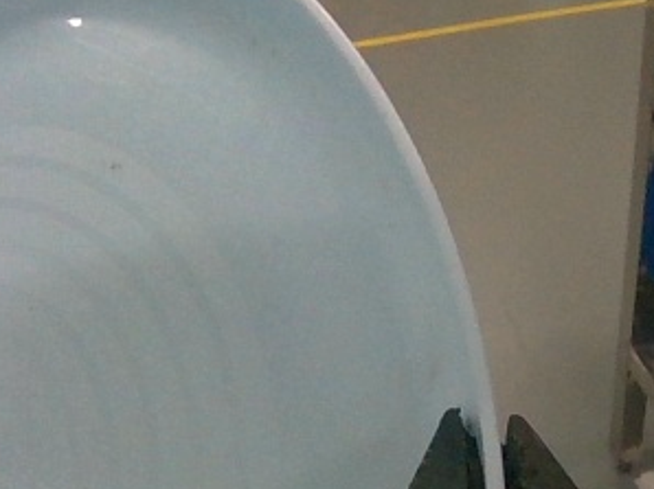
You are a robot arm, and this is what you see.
(1) How far does the blue tray at x=58, y=356 lie from the point of view of this shot in m? Number only.
Solution: 0.132
(2) How far is the surface at x=600, y=435 from me, looking through this camera in m? Number only.
Solution: 1.433
(3) Please estimate how far the blue tray at x=58, y=356 lies from the surface at x=93, y=468. Answer in m. Number only.
Solution: 0.017
(4) Of the surface at x=49, y=417 and the surface at x=369, y=301, which lies nearer to the camera?
Solution: surface at x=369, y=301
(5) Work out how far the surface at x=49, y=417 is from the surface at x=134, y=47. Answer in m. Number only.
Solution: 0.055
(6) Checking: how far is the surface at x=306, y=128 from my camera right now in m? Number only.
Solution: 0.115
